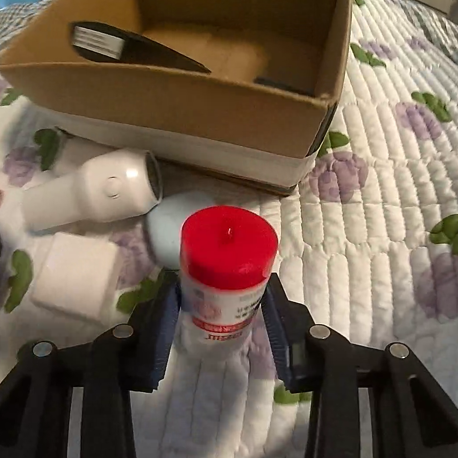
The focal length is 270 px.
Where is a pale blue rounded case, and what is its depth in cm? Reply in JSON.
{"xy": [168, 234], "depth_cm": 16.7}
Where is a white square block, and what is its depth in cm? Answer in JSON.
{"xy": [74, 279], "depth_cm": 14.3}
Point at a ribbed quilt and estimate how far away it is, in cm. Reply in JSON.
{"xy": [443, 176], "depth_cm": 14.4}
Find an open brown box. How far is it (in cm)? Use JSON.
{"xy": [150, 97], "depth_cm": 11.8}
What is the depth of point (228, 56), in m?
0.23
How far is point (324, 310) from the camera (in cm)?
14.2
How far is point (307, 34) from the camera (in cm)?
22.5
